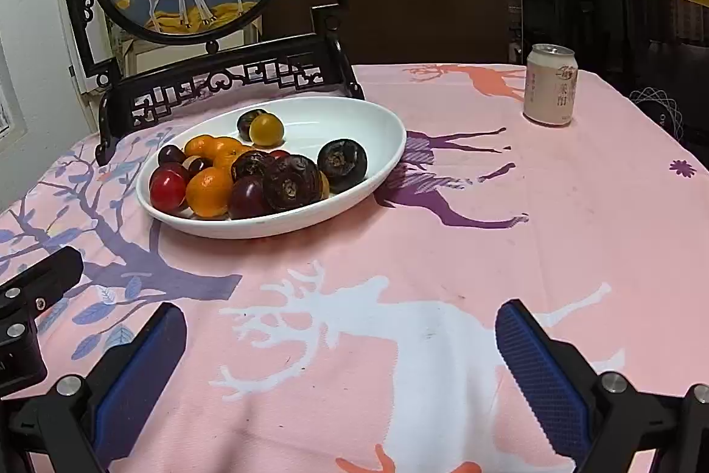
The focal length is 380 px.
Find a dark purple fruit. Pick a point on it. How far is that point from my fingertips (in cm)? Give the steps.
Where the fingertips would meet: at (346, 301), depth ≈ 12.9 cm
Dark purple fruit: at (293, 184), depth ≈ 24.5 cm
Ahead = object depth - fingertip depth = 24.5 - 12.9 = 11.6 cm
Right of the fingertips ≈ -3.4 cm
Down from the fingertips ≈ -4.6 cm
Distance = √(ahead² + right² + down²) = √(11.6² + (-3.4)² + (-4.6)²) = 12.9 cm
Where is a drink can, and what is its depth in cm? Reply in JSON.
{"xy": [553, 71], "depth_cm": 35.6}
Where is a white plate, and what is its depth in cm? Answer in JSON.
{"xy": [313, 120], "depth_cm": 42.6}
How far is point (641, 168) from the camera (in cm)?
28.8
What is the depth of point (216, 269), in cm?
25.4
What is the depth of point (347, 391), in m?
0.17
